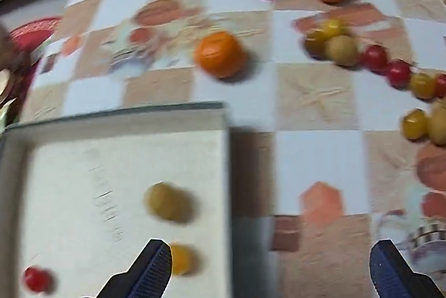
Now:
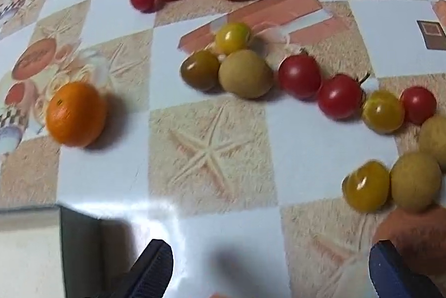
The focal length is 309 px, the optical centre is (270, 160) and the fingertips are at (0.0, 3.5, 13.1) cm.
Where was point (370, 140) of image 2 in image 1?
[414, 101]
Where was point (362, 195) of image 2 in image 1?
[411, 128]
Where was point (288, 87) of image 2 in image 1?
[367, 63]
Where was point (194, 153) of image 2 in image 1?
[307, 92]
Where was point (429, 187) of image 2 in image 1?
out of view
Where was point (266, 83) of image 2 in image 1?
[355, 59]
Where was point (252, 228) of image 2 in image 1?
[343, 141]
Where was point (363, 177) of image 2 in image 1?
[413, 118]
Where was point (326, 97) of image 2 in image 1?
[391, 72]
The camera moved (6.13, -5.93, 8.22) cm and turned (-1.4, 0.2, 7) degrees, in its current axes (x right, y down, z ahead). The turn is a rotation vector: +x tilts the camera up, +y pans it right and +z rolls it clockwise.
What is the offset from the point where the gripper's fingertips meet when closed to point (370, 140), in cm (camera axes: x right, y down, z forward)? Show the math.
Same point in image 1: (414, 101)
Lens distortion: too large to triangulate
Estimated depth ~ 15.6 cm
Right of the camera ~ 5.3 cm
Down from the camera ~ -1.1 cm
Offset = (right, down, depth) - fingertips = (5.3, -1.1, 15.6) - (0.0, 3.5, 13.1) = (5.3, -4.6, 2.5) cm
Between the fingers? no
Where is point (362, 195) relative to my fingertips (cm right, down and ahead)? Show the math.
Same point in image 1: (411, 128)
Lens distortion: too large to triangulate
Estimated depth ~ 13.1 cm
Right of the camera ~ 4.1 cm
Down from the camera ~ 1.5 cm
Offset = (right, down, depth) - fingertips = (4.1, 1.5, 13.1) - (0.0, 3.5, 13.1) = (4.1, -2.0, 0.0) cm
Between the fingers? no
